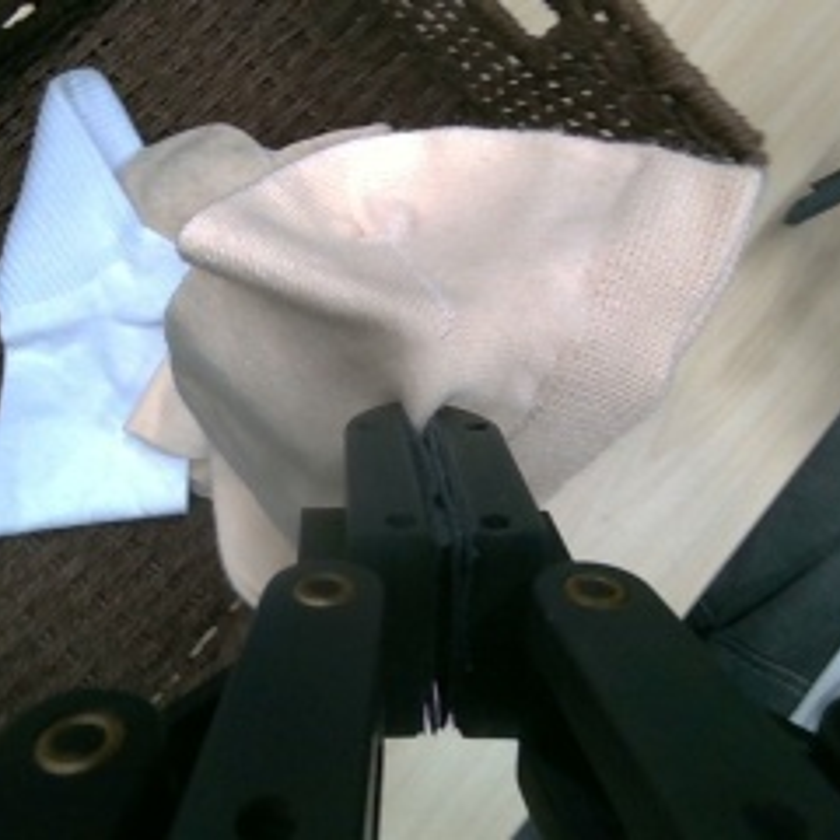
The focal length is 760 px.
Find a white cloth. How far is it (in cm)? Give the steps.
Pixel: (57, 470)
Endpoints: (63, 75), (70, 523)
Size in pixels = √((70 - 63)² + (523 - 75)²) = 448 px
Physical size ≈ 18.3 cm
Distance from the camera = focal length · physical size / size in pixels = 760 · 18.3 / 448 = 31.0 cm
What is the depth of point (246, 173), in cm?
31.5
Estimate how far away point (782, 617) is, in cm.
50.3
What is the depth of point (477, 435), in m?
0.102
